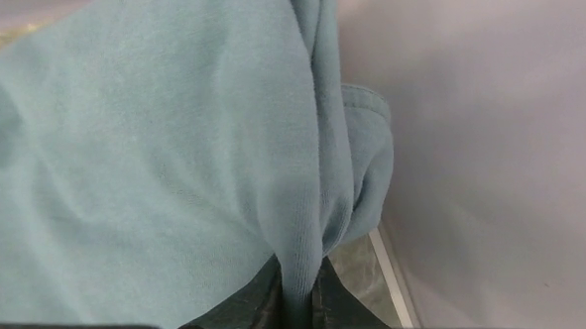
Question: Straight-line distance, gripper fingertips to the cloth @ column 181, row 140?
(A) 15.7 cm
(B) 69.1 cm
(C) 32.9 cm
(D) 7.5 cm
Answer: (D) 7.5 cm

